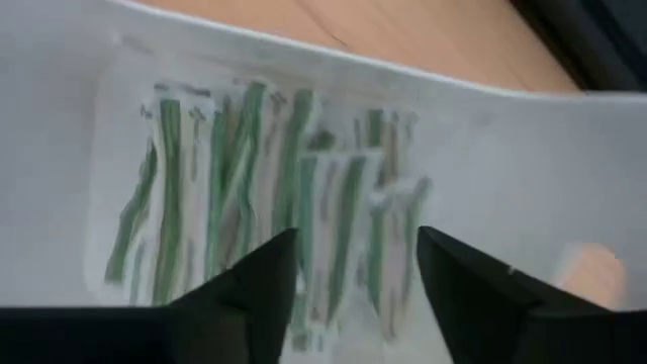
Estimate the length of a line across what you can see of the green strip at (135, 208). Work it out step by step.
Actual size ≈ 5.9 cm
Opposite edges: (109, 281), (156, 154)
Size in the image = √((156 − 109)² + (281 − 154)²) = 135 px
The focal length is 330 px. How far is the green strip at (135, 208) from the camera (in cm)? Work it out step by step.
Depth = focal length × actual size / size in the image = 330 × 5.9 / 135 = 14.4 cm
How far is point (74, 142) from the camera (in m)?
0.14
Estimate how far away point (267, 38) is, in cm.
12.7
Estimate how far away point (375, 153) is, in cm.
14.1
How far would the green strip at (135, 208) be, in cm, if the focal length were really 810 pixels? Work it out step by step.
Depth = focal length × actual size / size in the image = 810 × 5.9 / 135 = 35.4 cm
